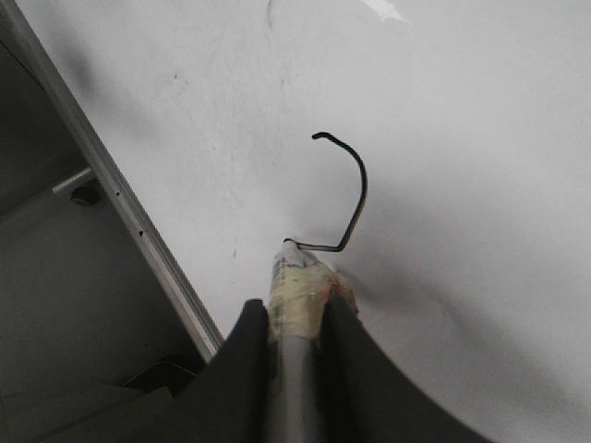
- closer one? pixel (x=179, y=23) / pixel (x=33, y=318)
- Pixel (x=179, y=23) is nearer.
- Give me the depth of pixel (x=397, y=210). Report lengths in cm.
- 17.2 centimeters.
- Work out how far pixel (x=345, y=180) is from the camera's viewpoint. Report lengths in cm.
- Looks like 18.5 centimeters.
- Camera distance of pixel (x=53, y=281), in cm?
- The camera is 122.0 centimeters from pixel (x=53, y=281).
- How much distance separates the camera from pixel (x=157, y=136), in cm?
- Pixel (x=157, y=136) sits about 26.3 centimeters away.
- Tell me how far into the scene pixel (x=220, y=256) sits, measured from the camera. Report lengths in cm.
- Looks like 24.1 centimeters.
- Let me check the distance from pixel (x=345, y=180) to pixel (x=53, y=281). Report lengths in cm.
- My estimate is 124.3 centimeters.
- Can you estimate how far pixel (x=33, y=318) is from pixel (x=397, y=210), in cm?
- They're about 131.0 centimeters apart.
